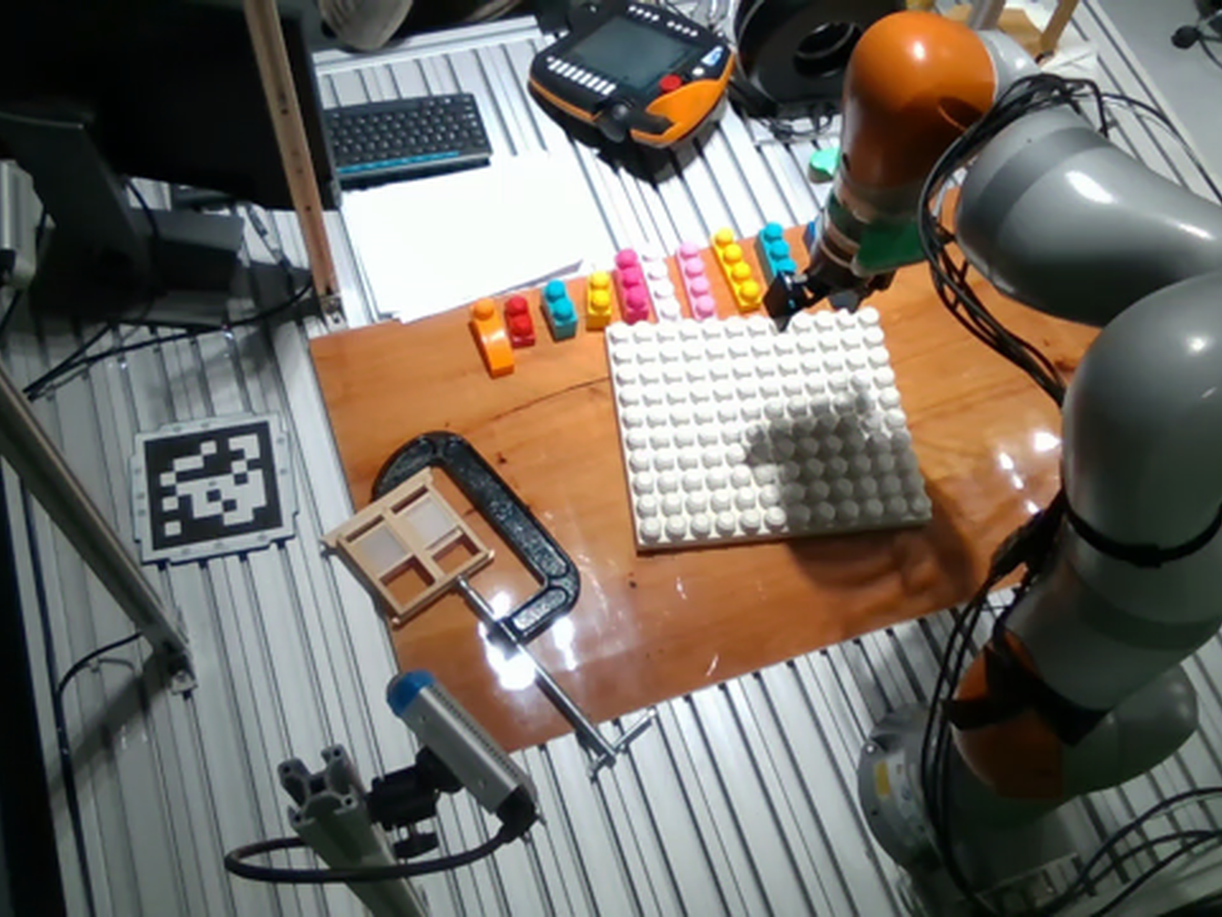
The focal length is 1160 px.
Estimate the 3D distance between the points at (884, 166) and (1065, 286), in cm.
24.6
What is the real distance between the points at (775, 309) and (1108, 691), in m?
0.55
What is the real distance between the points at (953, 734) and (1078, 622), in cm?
16.7
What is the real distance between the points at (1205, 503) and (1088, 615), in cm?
15.9
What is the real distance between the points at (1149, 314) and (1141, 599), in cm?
21.8
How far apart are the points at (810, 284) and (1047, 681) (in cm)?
50.7
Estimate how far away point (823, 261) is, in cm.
120.2
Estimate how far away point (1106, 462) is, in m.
0.73
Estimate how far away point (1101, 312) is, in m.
0.84
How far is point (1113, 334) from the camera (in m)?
0.73
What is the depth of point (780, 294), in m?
1.24
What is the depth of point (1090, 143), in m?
0.84
